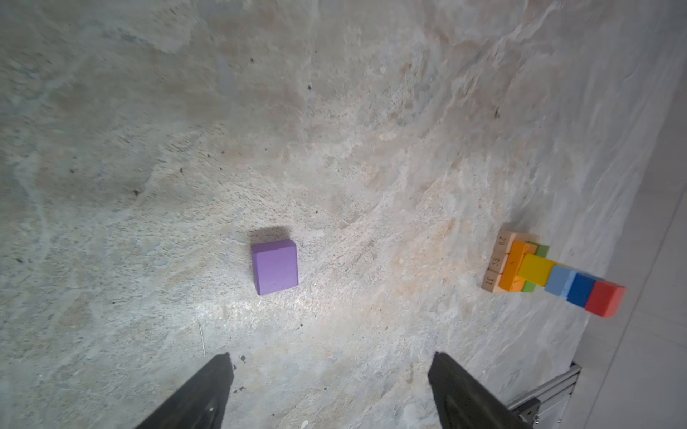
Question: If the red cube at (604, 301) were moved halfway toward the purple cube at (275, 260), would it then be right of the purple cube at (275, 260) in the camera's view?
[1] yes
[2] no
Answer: 1

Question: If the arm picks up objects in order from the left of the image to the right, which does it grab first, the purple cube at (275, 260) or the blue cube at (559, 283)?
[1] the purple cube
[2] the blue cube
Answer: 1

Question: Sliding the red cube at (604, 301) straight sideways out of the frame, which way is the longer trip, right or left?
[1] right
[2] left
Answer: 2

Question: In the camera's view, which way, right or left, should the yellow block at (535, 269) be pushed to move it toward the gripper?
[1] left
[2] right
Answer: 1

